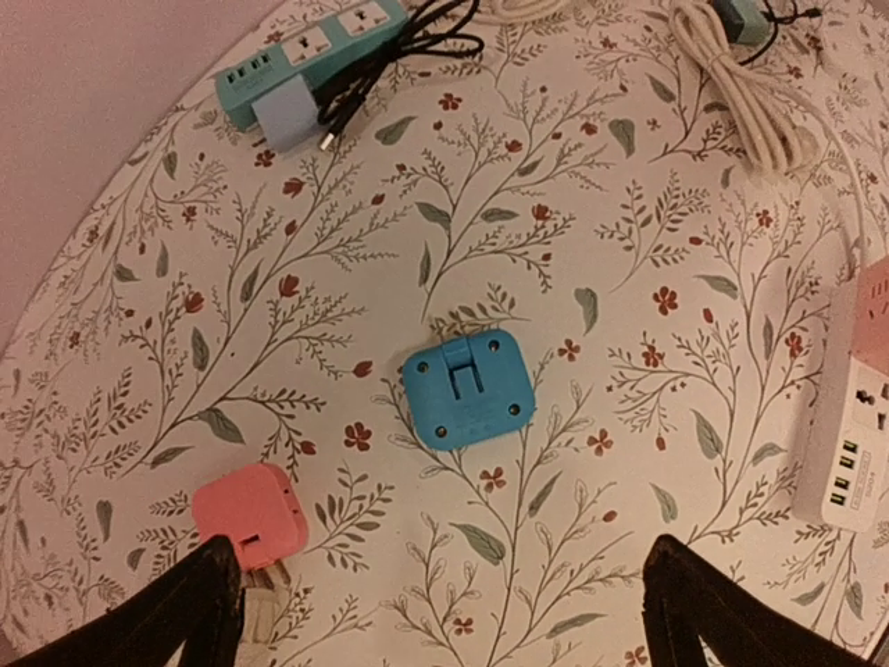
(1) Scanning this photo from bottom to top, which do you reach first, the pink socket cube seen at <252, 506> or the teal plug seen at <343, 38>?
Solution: the pink socket cube
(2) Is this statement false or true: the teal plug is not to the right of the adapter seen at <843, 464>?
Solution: true
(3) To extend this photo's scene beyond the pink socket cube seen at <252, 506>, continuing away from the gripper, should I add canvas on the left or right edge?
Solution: left
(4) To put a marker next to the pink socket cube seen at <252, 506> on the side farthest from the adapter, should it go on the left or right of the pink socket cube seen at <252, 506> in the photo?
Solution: left
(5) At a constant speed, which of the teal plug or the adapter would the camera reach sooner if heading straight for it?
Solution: the adapter
